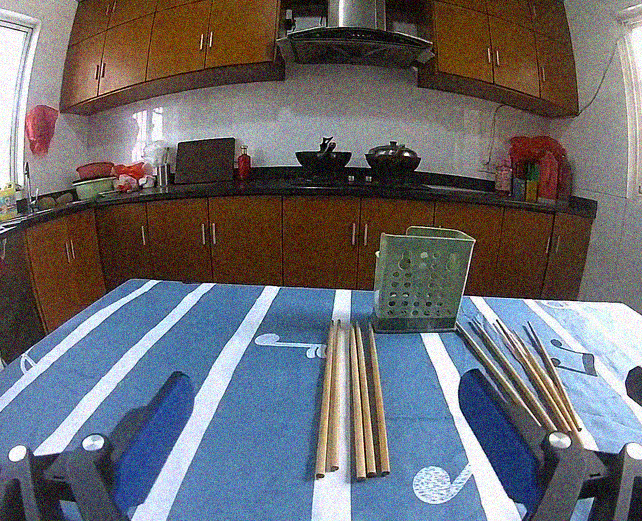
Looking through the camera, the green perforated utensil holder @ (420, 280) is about 0.41m away.
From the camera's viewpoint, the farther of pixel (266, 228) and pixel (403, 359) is pixel (266, 228).
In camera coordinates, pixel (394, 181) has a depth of 1.67m.
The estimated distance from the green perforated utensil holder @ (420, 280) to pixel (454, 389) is 0.15m.
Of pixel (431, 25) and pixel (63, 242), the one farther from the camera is pixel (431, 25).
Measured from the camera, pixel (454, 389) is 0.30m away.
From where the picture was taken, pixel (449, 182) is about 1.96m away.
